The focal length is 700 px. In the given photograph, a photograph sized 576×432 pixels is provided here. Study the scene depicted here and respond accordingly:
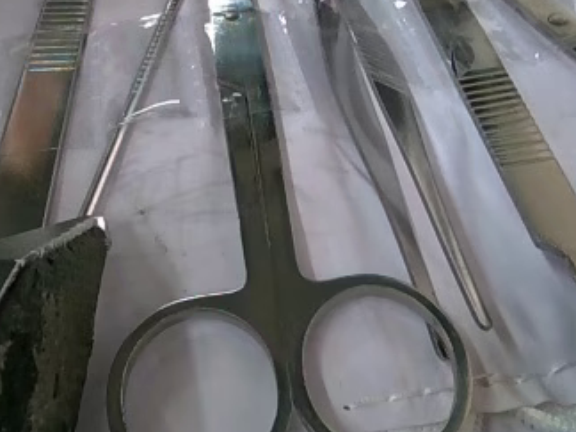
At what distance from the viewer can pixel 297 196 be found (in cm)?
10.3

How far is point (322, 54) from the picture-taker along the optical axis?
0.121 m

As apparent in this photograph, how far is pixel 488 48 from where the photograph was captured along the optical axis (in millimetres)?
122

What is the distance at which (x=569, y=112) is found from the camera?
4.44 inches

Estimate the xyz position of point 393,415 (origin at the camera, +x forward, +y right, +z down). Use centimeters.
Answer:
(8.4, 1.3, 2.4)

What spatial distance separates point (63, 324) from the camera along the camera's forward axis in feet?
0.263

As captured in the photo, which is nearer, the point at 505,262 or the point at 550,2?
the point at 505,262

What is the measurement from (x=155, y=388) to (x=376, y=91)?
6.0 cm

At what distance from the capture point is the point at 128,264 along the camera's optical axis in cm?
9.7

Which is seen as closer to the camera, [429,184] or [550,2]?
[429,184]

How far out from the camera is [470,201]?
0.102 m

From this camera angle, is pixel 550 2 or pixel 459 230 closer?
pixel 459 230

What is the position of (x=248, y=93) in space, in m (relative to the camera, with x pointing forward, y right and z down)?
(0.116, -0.007, -0.021)

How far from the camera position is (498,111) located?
11.2 centimetres

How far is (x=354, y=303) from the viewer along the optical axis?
0.093 m

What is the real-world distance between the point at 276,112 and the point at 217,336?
39 millimetres

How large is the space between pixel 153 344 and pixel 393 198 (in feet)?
0.132

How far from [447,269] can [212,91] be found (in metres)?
0.049

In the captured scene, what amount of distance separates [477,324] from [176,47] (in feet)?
0.232

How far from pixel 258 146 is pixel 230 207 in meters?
0.012

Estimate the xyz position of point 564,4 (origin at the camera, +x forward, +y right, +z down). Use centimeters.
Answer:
(13.1, 5.3, -4.0)
